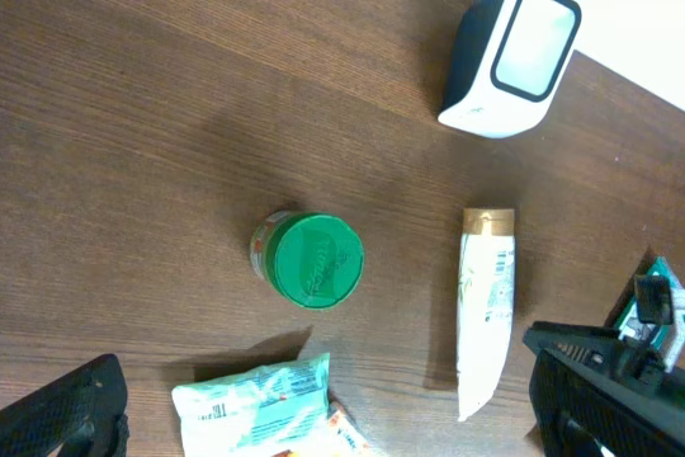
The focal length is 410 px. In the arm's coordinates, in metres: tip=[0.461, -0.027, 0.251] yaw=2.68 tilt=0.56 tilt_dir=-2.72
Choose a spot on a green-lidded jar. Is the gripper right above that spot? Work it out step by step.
Green-lidded jar: at (306, 243)
Spot straight below the gripper: (211, 260)
Gap right in the picture: about 0.053 m
Gap up in the picture: about 0.019 m
Picture right, in the arm's axes = (cos(yaw), sin(yaw)) = (cos(2.68), sin(2.68)) = (-0.895, 0.445)
Picture up, in the arm's axes = (-sin(yaw), cos(yaw)) = (-0.445, -0.895)
Move = gap right * picture right + gap up * picture up = 0.053 * (-0.895, 0.445) + 0.019 * (-0.445, -0.895) = (-0.056, 0.007) m
New position = tip + move = (0.461, -0.027) + (-0.056, 0.007) = (0.405, -0.020) m
Length of the move = sqrt((-0.056)^2 + 0.007^2) = 0.056 m
Lined up (within 0.02 m)? 0.056 >= 0.02, so no
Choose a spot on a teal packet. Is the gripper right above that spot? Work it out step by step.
Teal packet: at (249, 413)
Spot straight below the gripper: (211, 260)
Gap right in the picture: about 0.027 m
Gap up in the picture: about -0.119 m
Picture right, in the arm's axes = (cos(yaw), sin(yaw)) = (cos(2.68), sin(2.68)) = (-0.895, 0.445)
Picture up, in the arm's axes = (-sin(yaw), cos(yaw)) = (-0.445, -0.895)
Move = gap right * picture right + gap up * picture up = 0.027 * (-0.895, 0.445) + (-0.119) * (-0.445, -0.895) = (0.029, 0.119) m
New position = tip + move = (0.461, -0.027) + (0.029, 0.119) = (0.490, 0.092) m
Length of the move = sqrt(0.029^2 + 0.119^2) = 0.122 m
Lined up (within 0.02 m)? 0.122 >= 0.02, so no
